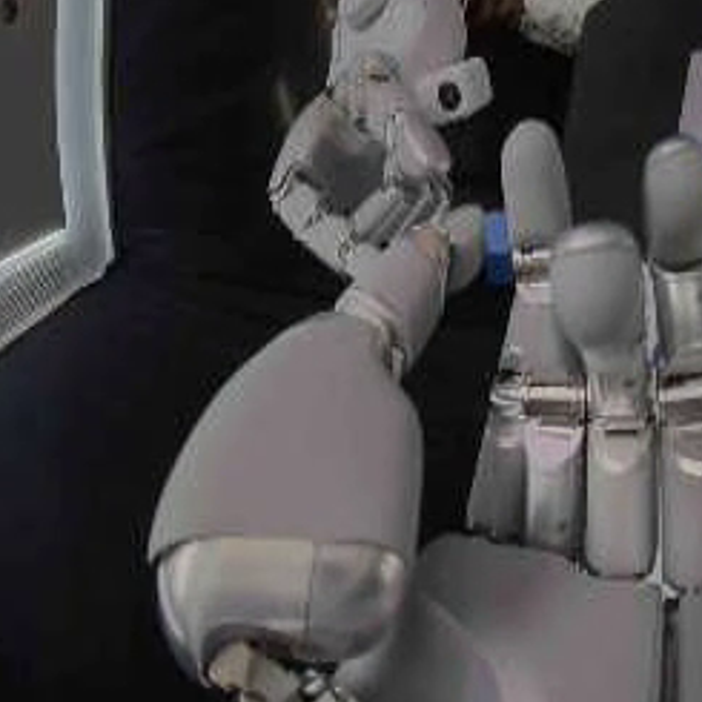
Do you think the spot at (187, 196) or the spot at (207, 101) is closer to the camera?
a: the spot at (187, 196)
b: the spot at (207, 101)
b: the spot at (207, 101)
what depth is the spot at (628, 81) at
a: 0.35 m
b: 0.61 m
a: 0.35 m
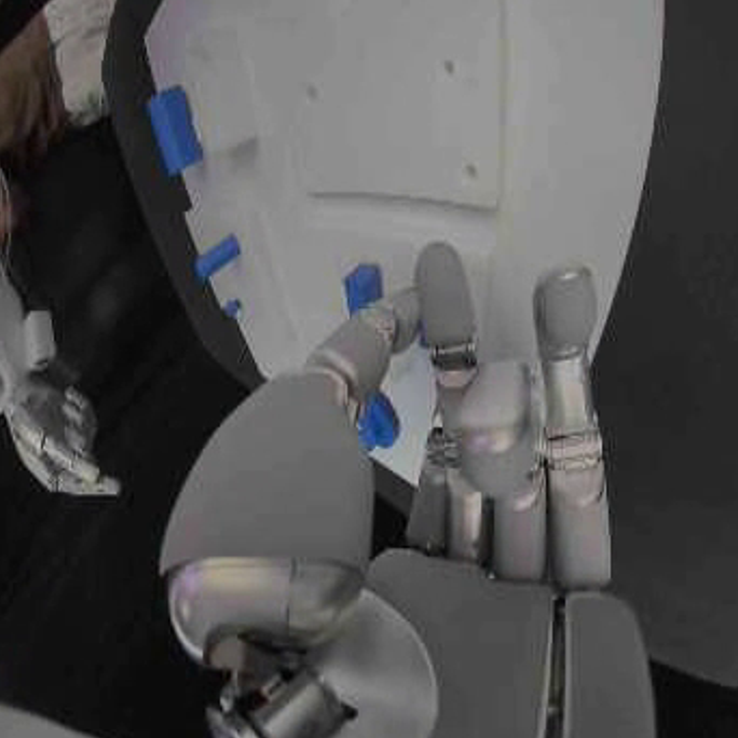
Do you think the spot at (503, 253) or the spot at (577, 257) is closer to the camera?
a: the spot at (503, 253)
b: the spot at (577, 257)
b: the spot at (577, 257)
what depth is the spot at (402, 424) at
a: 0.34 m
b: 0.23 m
b: 0.23 m
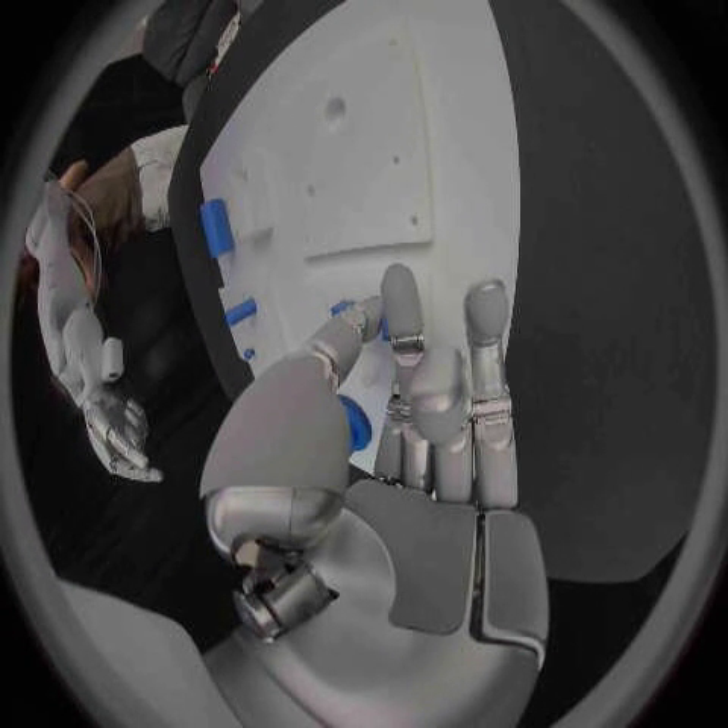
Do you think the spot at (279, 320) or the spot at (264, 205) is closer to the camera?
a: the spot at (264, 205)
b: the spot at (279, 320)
a: the spot at (264, 205)
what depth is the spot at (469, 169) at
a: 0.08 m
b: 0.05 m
a: 0.08 m
